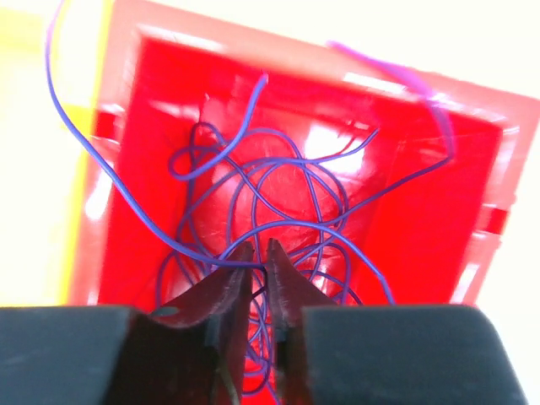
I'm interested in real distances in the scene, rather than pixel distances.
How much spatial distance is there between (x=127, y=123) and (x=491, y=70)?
0.17 m

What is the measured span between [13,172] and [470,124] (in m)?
0.21

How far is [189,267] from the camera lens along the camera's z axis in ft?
0.58

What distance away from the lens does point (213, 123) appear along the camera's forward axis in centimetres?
16.4

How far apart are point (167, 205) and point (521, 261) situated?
0.618 ft

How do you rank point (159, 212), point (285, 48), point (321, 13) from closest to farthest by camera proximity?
point (285, 48) → point (159, 212) → point (321, 13)

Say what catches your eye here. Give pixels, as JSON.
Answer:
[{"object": "red bin", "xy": [405, 240]}]

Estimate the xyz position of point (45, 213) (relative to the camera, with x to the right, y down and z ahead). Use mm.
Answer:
(-122, 5, 178)

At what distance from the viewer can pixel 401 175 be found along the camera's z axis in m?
0.16

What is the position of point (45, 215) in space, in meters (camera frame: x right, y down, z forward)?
(-0.122, 0.006, 0.178)

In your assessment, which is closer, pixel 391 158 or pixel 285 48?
pixel 285 48

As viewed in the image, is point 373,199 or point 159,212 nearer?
point 159,212

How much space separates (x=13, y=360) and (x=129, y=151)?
8.3cm

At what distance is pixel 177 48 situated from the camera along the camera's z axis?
99 mm

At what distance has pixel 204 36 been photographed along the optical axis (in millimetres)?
94

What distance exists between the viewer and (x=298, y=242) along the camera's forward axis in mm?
177

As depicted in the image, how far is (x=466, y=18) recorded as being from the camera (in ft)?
0.53

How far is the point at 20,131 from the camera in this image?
0.560ft
